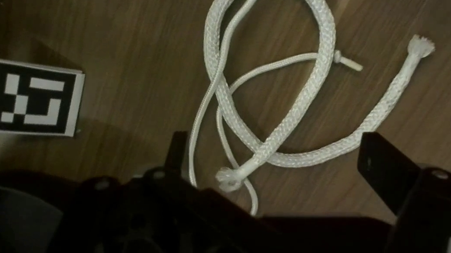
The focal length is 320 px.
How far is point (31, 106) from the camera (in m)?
0.28
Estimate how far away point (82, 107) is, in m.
0.30
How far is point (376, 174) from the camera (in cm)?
14.3
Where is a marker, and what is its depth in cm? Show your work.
Position in the image: (32, 97)
Opposite edges: (29, 134), (38, 65)
Size in the image = √((38 - 29)² + (134 - 65)²) = 70 px
Real size ≈ 6.5 cm
Distance = focal length · real size / size in the image = 320 · 6.5 / 70 = 29.7 cm
